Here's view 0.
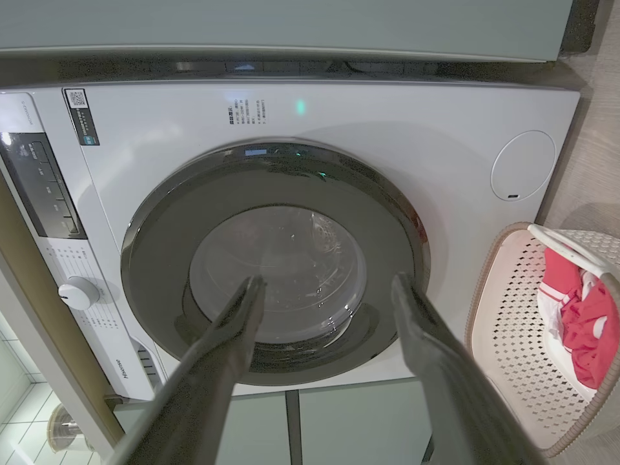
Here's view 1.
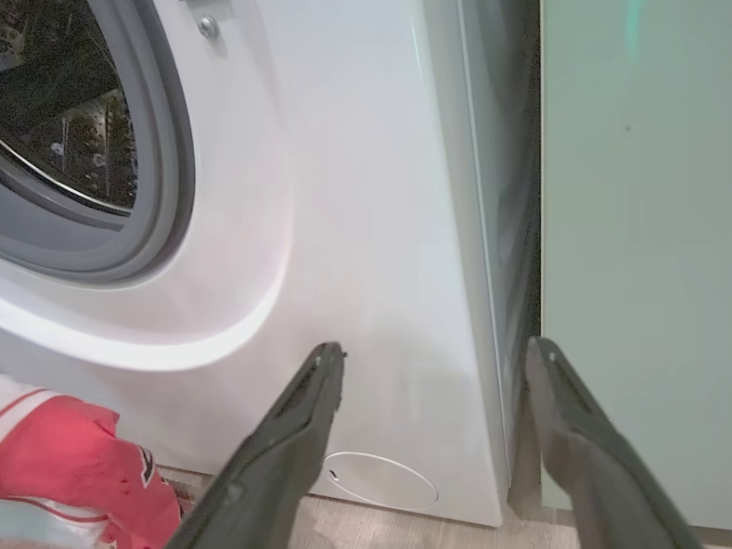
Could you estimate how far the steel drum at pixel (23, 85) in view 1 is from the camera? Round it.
about 0.52 m

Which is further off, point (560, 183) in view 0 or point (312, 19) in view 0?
point (560, 183) in view 0

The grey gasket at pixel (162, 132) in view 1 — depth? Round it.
about 0.26 m

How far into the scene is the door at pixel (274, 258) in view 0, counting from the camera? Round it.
about 0.54 m

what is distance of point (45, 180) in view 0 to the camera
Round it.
about 0.43 m

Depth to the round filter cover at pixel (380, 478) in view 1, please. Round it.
about 0.41 m

